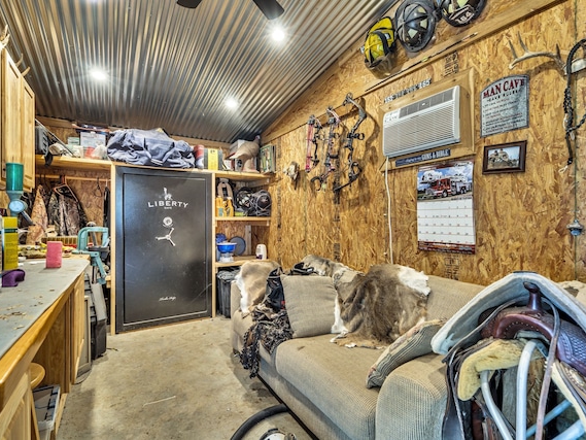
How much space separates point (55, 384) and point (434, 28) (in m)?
3.36

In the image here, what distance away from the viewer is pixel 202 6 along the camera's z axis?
90.1 inches

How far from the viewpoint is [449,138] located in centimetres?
198

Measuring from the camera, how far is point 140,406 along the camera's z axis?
6.98ft

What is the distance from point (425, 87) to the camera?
221 cm

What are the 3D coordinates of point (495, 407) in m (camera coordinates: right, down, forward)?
(0.52, 0.48, 0.76)

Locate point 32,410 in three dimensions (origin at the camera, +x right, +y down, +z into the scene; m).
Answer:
(-1.04, 0.76, 1.22)

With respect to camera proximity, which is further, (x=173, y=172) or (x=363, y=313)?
(x=173, y=172)

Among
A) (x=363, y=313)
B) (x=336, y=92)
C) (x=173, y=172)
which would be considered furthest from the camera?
(x=173, y=172)

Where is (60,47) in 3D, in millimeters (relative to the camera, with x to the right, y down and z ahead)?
(-1974, -1461, 2571)

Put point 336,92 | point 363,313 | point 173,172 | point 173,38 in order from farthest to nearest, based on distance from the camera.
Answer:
point 173,172, point 336,92, point 173,38, point 363,313

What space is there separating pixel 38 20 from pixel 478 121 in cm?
323

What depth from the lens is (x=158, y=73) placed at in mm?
3065

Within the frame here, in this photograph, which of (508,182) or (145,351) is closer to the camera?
(508,182)

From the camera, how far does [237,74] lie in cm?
319

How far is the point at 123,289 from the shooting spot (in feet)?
11.7

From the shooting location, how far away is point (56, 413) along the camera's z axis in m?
1.57

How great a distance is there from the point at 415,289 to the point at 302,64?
2.46 metres

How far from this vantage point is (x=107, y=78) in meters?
3.08

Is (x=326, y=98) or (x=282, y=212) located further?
(x=282, y=212)

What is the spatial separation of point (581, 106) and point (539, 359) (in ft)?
4.62

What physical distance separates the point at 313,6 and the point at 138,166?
2592mm

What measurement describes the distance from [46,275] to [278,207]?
9.78 ft
